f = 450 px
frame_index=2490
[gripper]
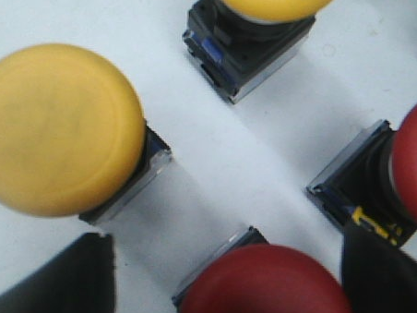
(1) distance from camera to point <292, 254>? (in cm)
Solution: approximately 9.6 cm
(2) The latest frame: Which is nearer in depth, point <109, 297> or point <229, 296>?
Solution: point <229, 296>
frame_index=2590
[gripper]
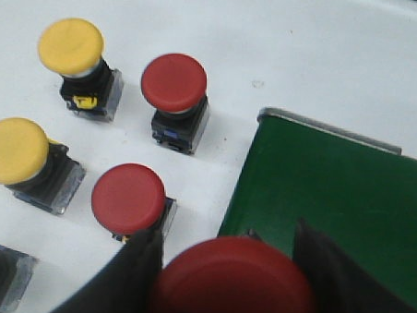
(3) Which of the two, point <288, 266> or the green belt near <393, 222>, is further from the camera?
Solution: the green belt near <393, 222>
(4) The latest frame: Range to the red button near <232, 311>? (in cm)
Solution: approximately 9.5 cm
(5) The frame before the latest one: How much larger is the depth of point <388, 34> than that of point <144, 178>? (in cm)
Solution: approximately 3.1 cm
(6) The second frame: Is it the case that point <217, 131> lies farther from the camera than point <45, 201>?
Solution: yes
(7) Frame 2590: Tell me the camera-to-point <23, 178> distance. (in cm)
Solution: approximately 24.8 cm
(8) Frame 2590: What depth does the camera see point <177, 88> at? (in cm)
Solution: approximately 25.7 cm
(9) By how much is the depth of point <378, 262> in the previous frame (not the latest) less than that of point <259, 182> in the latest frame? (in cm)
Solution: 14.2 cm
